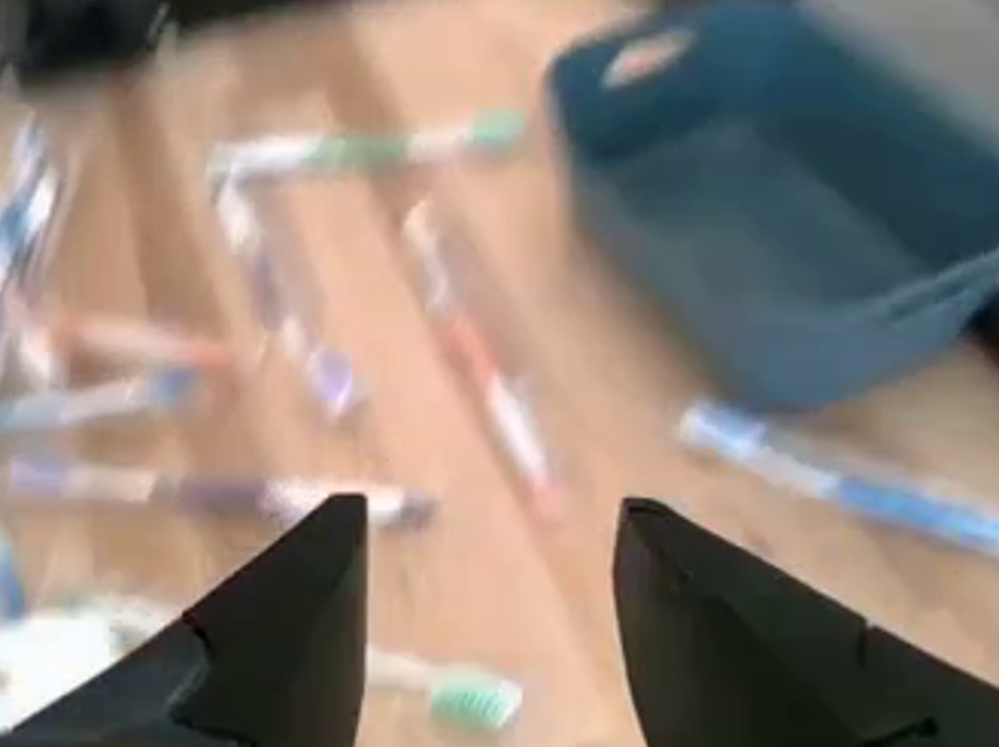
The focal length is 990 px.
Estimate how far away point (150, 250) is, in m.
0.529
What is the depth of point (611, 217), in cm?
43.8
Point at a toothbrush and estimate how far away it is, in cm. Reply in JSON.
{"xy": [721, 429], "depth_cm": 40.9}
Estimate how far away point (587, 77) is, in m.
0.475
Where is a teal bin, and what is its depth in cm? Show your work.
Location: (803, 201)
Edges: (653, 16), (939, 351)
Apparent size = sqrt((939 - 653)**2 + (351 - 16)**2) = 440 px
Actual size ~ 20.7 cm
Depth = focal length * actual size / apparent size = 990 * 20.7 / 440 = 46.6 cm
